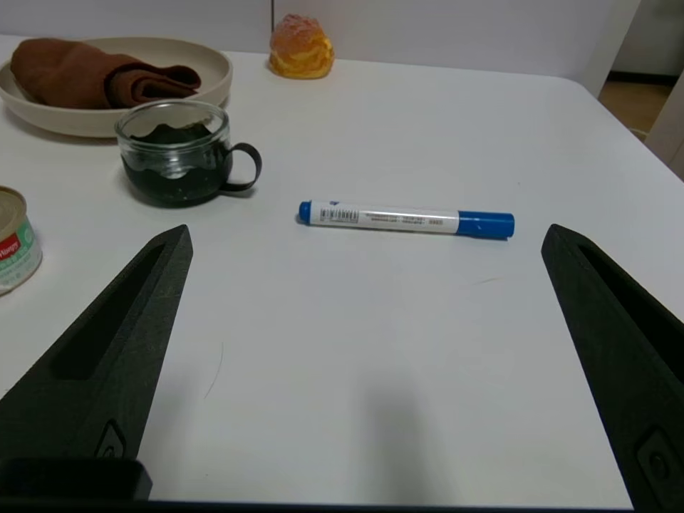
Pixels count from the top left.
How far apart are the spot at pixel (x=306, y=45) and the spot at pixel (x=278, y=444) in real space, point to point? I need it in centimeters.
45 centimeters
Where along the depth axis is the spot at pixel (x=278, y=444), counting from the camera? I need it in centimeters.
20 centimeters
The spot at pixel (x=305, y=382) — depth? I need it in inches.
9 inches
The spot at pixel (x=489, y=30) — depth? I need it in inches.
23 inches
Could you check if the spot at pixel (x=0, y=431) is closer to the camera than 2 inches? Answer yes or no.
no
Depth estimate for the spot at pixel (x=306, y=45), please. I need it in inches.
20 inches
